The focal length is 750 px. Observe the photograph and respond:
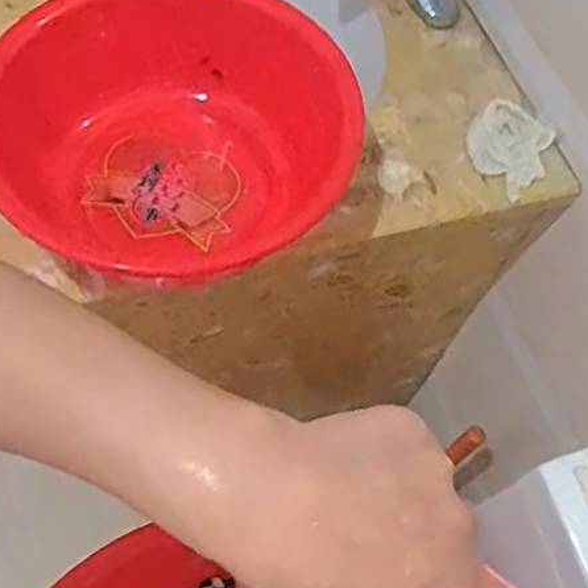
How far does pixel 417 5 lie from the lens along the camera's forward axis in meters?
0.870

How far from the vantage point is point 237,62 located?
29.29 inches

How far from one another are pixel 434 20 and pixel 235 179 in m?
0.338

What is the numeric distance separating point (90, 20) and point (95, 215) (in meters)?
0.181

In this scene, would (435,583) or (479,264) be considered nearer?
(435,583)

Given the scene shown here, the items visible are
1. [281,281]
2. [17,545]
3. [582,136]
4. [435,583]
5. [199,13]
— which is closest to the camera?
[435,583]

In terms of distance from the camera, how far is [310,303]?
87.1 centimetres

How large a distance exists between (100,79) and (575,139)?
1.792 ft

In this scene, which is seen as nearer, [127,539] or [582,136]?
[127,539]

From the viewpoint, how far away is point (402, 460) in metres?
0.278

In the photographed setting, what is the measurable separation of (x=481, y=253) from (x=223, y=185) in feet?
1.149

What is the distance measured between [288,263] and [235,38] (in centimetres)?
22.9

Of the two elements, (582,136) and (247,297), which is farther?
(582,136)

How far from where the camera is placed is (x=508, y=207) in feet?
2.475

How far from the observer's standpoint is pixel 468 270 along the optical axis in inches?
36.98

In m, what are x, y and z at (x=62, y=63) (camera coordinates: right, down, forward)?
(-0.219, -0.218, 0.692)

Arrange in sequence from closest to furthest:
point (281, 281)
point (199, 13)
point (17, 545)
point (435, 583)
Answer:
point (435, 583)
point (199, 13)
point (281, 281)
point (17, 545)

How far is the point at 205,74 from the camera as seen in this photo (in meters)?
0.743

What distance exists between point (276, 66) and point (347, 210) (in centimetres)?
16.2

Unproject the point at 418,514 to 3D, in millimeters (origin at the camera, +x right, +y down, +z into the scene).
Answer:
(43, 75, 267)

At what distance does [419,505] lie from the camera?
272mm

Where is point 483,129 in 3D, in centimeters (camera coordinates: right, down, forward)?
(19.8, -17.3, 78.6)

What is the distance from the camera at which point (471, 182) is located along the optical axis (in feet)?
2.484
